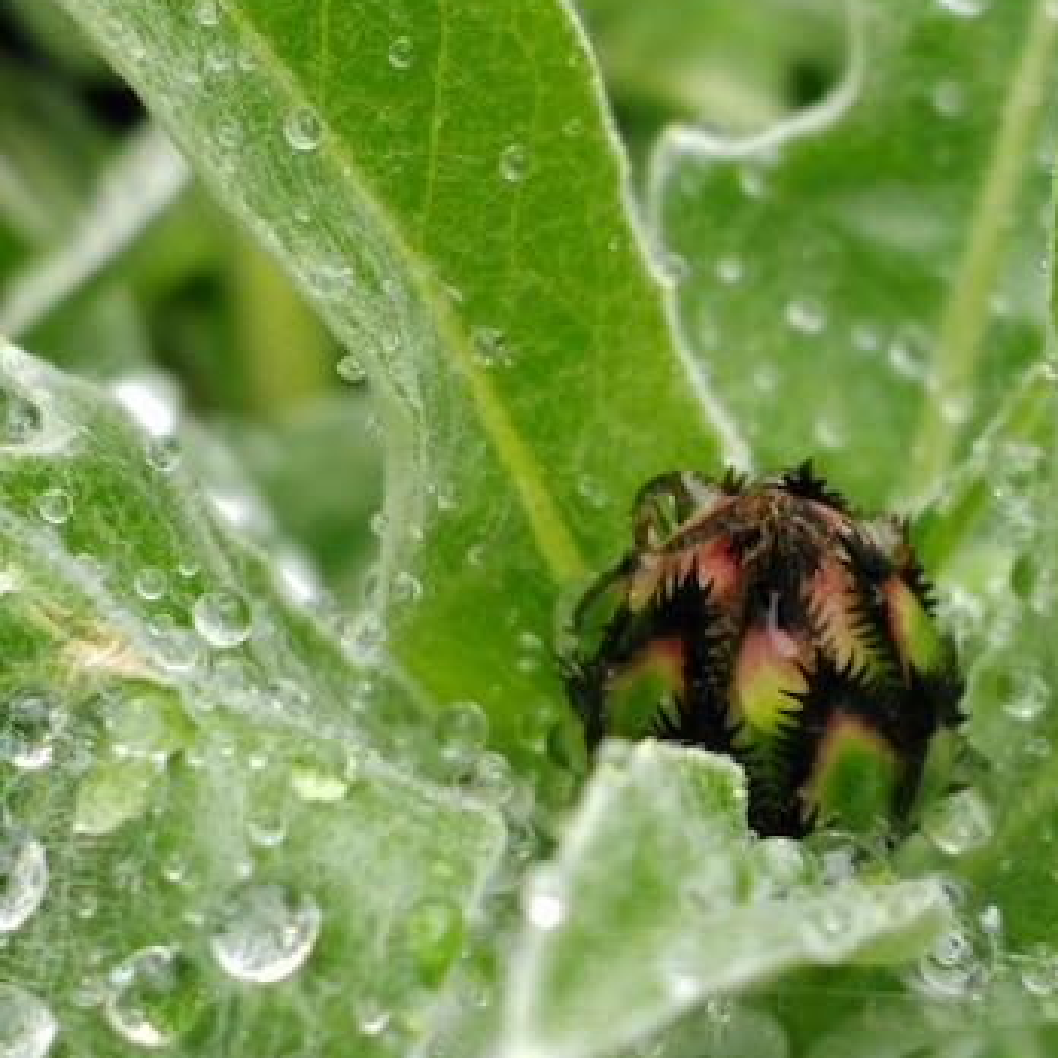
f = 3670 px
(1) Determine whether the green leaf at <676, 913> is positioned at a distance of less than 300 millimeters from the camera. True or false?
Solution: True.
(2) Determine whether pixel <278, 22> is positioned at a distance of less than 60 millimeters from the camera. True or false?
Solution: False.
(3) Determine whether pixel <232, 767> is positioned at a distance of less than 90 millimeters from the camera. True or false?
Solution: False.
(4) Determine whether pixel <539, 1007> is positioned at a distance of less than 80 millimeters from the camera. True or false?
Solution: False.
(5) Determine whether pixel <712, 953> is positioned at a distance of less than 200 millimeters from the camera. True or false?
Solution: True.
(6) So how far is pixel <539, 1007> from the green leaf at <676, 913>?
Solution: It comes to 0.8 centimeters.
